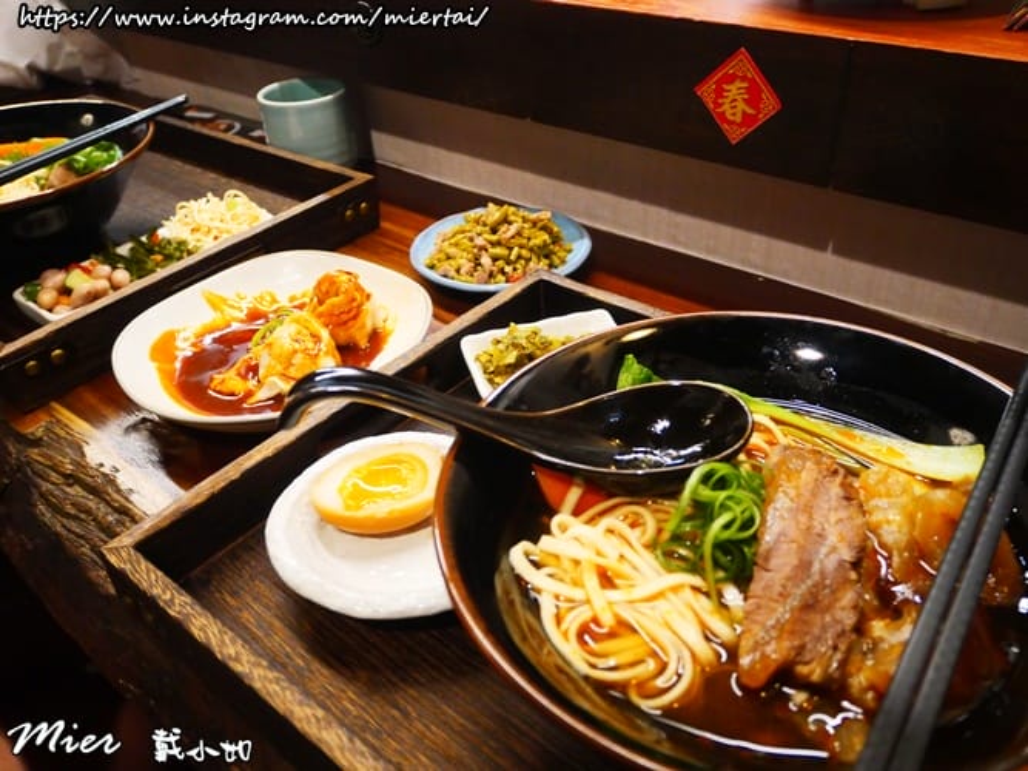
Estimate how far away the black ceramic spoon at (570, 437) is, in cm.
31.8
